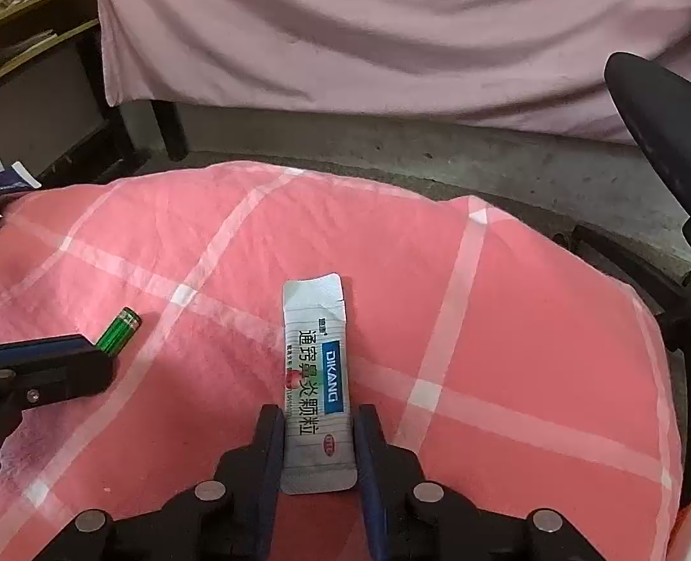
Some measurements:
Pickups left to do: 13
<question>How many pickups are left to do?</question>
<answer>13 pickups</answer>
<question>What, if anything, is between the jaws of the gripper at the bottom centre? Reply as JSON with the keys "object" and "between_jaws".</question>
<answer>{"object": "white sachet with Chinese writing", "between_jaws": true}</answer>
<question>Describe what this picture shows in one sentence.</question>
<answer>A robot gripper reaches over a pink and white checked cloth with several things on it, with a hanging pink cloth and part of a black chair behind.</answer>
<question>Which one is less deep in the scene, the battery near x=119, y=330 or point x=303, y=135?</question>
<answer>the battery near x=119, y=330</answer>
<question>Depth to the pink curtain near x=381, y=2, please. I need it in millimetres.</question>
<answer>about 661 millimeters</answer>
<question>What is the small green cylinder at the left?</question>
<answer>It looks like a battery.</answer>
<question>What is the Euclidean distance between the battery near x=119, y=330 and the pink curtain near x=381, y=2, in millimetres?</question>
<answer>about 805 millimeters</answer>
